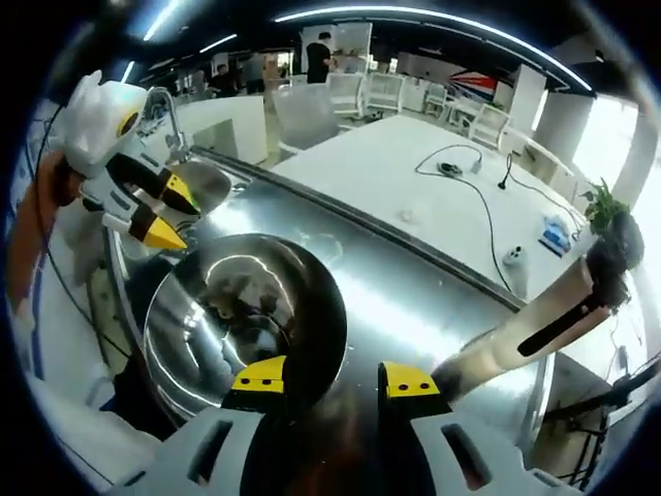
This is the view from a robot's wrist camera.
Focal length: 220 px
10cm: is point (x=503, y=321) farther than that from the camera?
yes
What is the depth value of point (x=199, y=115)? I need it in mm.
1322mm
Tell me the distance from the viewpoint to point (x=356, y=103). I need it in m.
2.040m
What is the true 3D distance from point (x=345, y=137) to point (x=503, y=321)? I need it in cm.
78.5cm
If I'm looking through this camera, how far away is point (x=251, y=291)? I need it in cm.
20.2cm
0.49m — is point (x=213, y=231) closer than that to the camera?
yes
